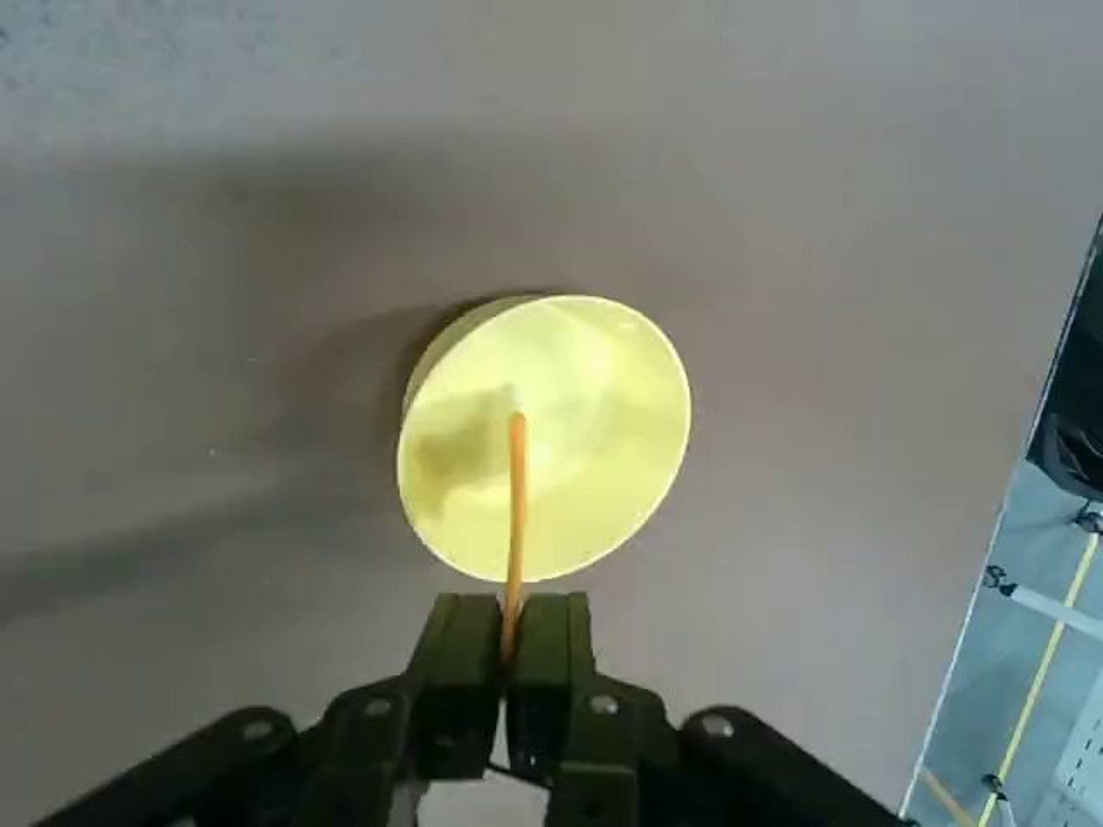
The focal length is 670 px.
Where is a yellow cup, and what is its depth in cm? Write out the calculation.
Pixel: (595, 378)
Endpoints: (400, 438), (686, 438)
Size in pixels = 686 - 400 = 286 px
Physical size ≈ 11.4 cm
Distance = focal length × physical size / size in pixels = 670 × 11.4 / 286 = 26.7 cm
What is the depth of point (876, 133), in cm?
30.7
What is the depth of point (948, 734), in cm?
244.3
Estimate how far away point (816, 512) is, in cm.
40.4
